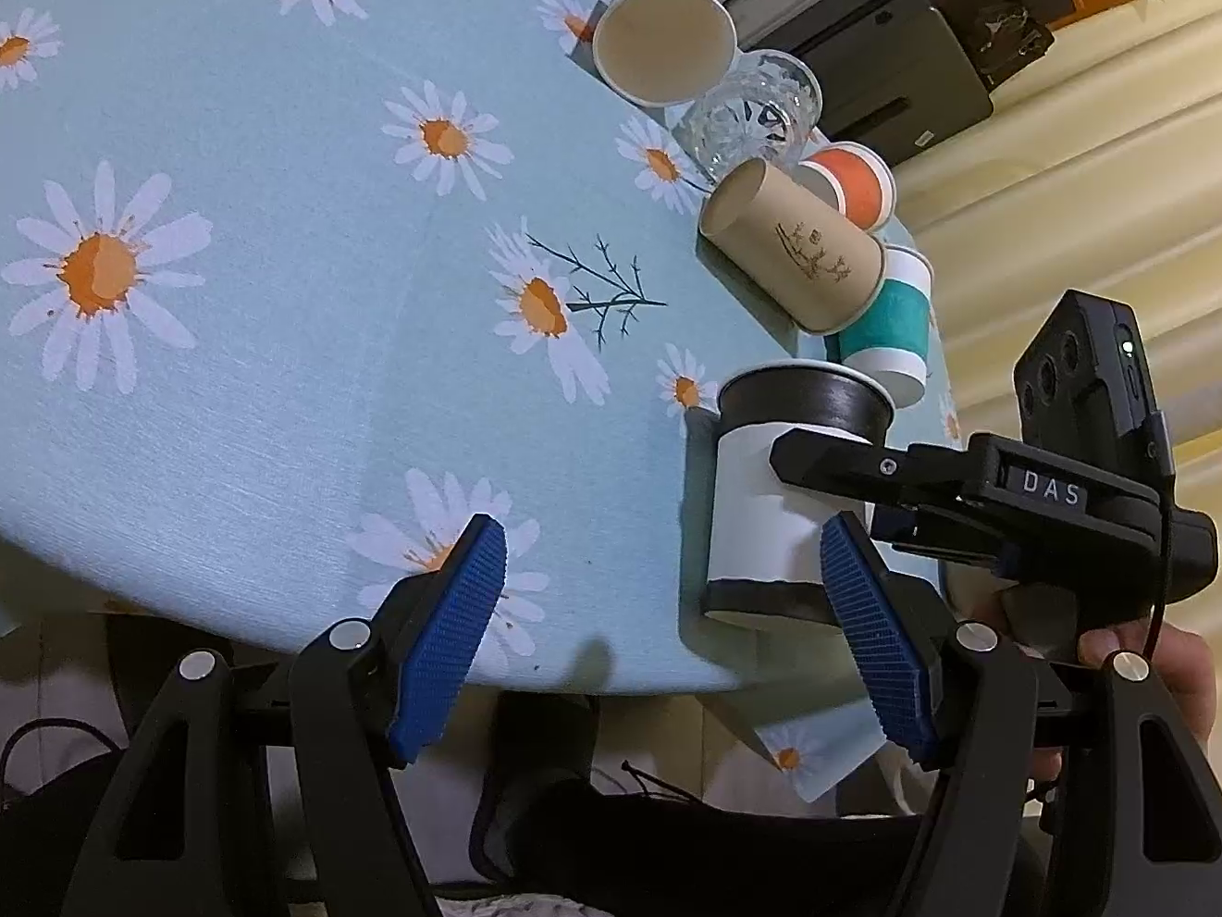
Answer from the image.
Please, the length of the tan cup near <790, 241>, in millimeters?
It's 103 millimeters long.
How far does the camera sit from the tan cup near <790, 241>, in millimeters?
Around 273 millimeters.
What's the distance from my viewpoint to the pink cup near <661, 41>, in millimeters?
Close to 264 millimeters.
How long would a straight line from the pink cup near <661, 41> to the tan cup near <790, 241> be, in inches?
roughly 5.0 inches
